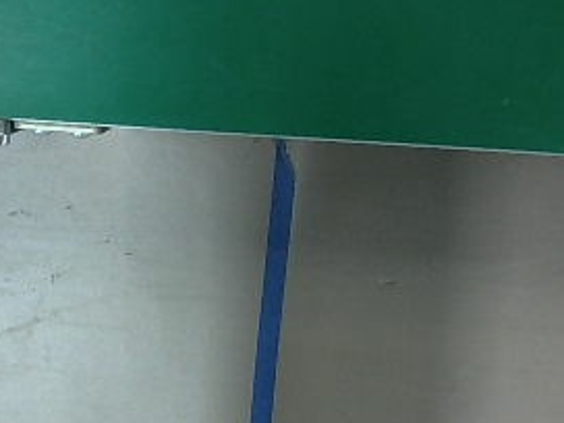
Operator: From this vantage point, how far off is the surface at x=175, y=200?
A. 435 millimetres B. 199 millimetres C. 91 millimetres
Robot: A. 435 millimetres
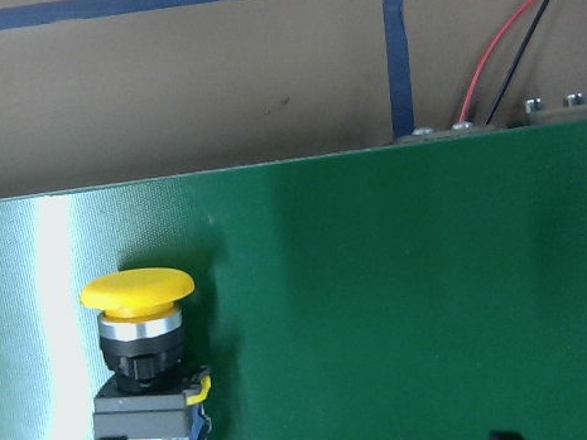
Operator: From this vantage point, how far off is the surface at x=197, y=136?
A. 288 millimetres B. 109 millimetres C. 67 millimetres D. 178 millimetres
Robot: A. 288 millimetres
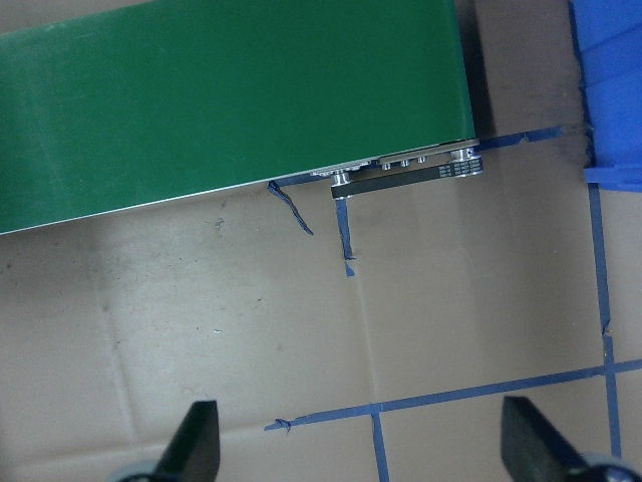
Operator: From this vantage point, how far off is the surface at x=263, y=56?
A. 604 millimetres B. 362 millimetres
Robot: B. 362 millimetres
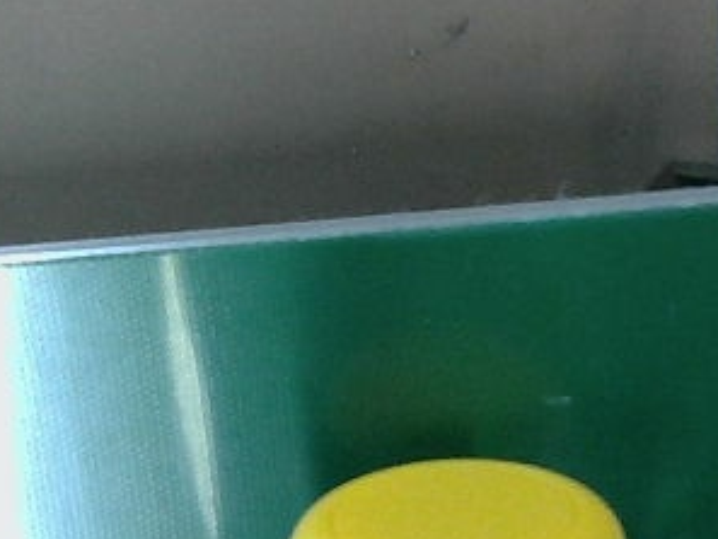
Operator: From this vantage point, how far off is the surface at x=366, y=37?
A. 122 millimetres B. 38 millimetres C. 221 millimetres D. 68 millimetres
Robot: C. 221 millimetres
